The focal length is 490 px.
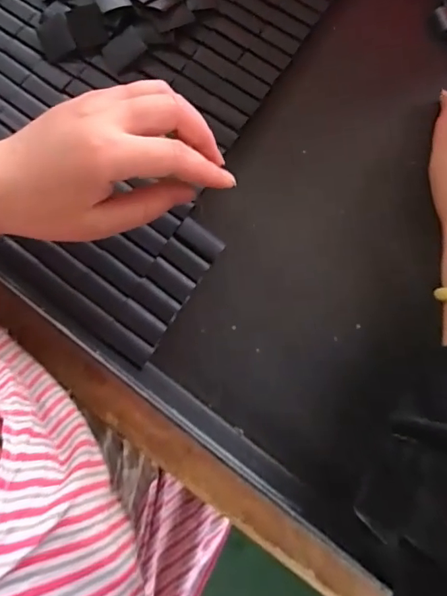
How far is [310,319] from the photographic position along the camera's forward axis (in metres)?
0.368

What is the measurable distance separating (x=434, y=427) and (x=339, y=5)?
0.956 ft

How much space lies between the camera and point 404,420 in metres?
0.270

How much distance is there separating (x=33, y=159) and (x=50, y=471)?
0.470ft

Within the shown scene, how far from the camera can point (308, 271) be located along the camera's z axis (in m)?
0.366

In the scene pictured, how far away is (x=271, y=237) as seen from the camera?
36.3 cm

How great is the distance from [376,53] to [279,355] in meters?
0.235

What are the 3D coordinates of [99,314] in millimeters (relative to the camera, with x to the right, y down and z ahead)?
(-81, 5, 330)

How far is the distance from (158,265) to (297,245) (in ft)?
0.338

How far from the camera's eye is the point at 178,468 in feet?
1.181

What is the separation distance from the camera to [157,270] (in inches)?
12.95

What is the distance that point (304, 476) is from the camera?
0.342 metres

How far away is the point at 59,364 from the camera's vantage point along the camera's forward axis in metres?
0.353

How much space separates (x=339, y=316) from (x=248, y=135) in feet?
0.460

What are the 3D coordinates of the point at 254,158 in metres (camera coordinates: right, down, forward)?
(0.022, -0.103, 0.344)

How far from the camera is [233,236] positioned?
14.22 inches

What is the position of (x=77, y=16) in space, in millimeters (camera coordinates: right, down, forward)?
(-109, -208, 314)

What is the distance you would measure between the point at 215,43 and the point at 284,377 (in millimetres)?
243
